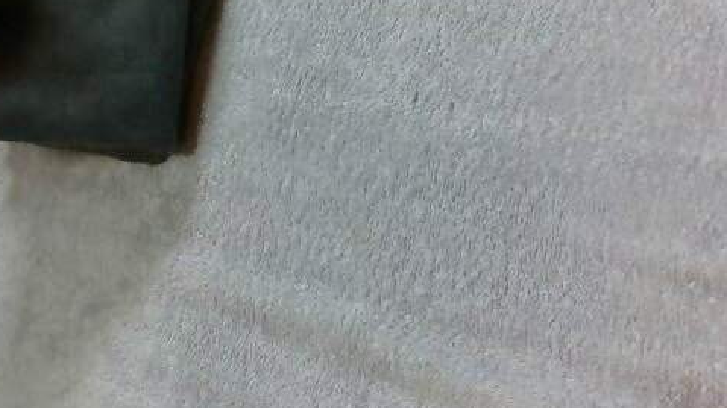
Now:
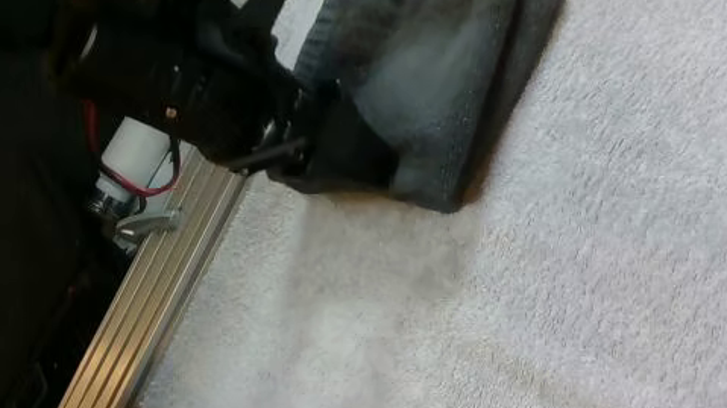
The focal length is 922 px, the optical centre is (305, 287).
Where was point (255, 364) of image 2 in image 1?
out of view
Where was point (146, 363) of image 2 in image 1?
out of view
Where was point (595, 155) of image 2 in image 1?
[285, 89]
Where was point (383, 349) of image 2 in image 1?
[109, 312]
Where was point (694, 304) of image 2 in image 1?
[387, 218]
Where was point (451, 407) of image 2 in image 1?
[182, 357]
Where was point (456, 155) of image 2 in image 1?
[152, 103]
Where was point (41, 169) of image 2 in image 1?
out of view
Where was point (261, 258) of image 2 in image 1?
out of view
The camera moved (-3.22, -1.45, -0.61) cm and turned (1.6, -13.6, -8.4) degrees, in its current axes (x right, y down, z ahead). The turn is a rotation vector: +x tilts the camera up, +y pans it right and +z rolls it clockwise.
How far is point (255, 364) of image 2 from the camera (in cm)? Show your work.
Match in image 1: out of view, so can't triangulate
Depth ≈ 61.3 cm
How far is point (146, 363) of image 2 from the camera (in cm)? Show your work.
Match in image 1: out of view, so can't triangulate
Depth ≈ 69.5 cm
